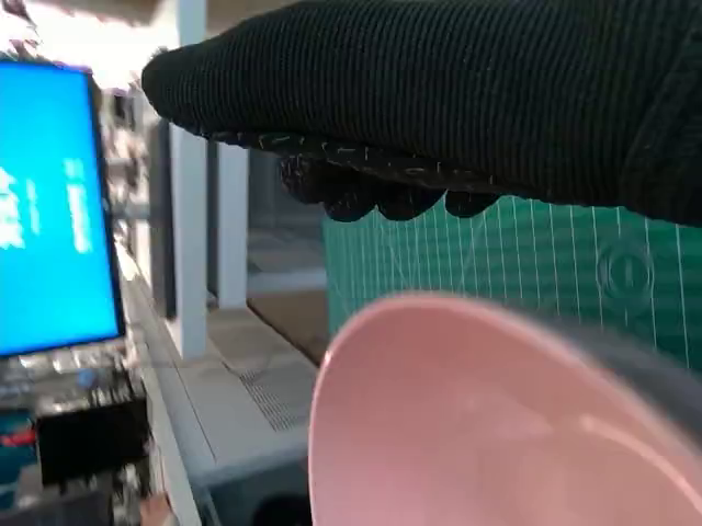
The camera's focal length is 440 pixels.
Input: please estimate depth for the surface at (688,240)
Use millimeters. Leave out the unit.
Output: 166
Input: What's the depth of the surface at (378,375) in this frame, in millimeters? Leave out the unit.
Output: 146
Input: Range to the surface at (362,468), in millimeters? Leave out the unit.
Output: 161
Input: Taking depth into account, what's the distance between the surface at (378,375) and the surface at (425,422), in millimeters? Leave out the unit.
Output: 27
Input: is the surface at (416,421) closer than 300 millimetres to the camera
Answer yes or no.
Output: Yes.
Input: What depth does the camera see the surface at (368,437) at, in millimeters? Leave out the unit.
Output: 159
